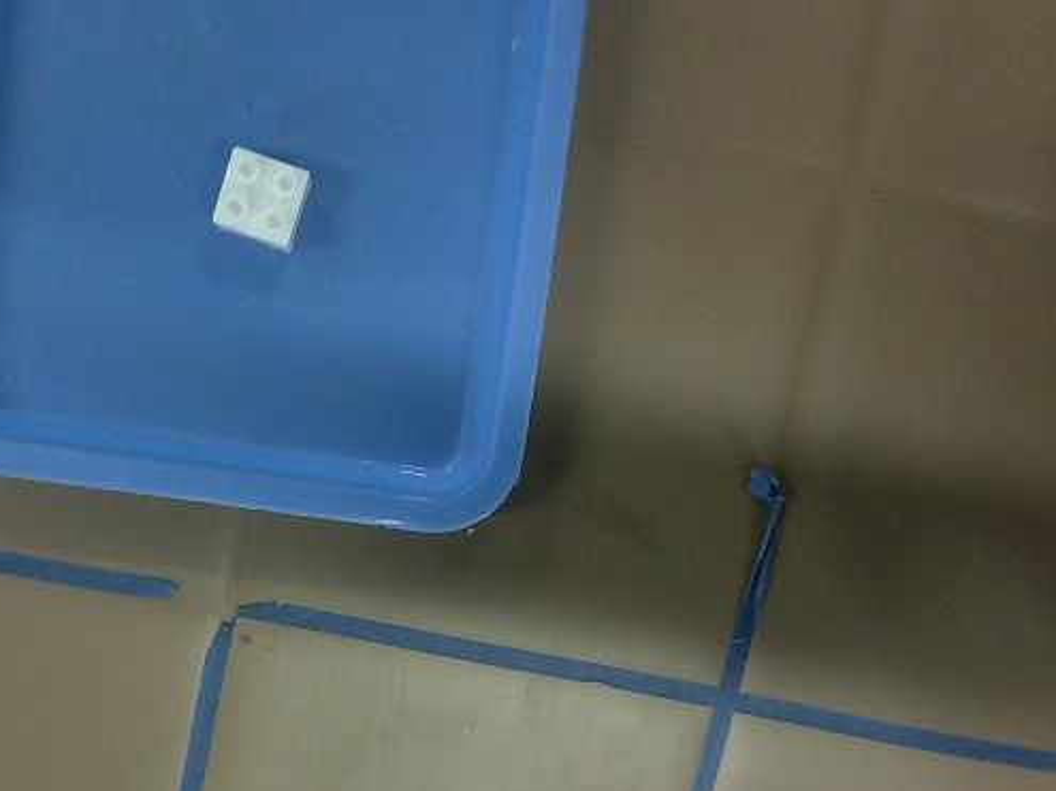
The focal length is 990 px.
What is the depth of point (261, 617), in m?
0.45
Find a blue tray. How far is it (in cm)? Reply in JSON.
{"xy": [71, 331], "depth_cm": 42.4}
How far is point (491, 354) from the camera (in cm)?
43.3
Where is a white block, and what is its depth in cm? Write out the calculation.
Position in the image: (261, 201)
Edges: (223, 186), (300, 211)
Size in the image = √((300 - 223)² + (211 - 186)²) = 81 px
True size ≈ 3.2 cm
Distance from the camera = focal length × true size / size in the image = 990 × 3.2 / 81 = 39.1 cm
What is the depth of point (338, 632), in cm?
45.3
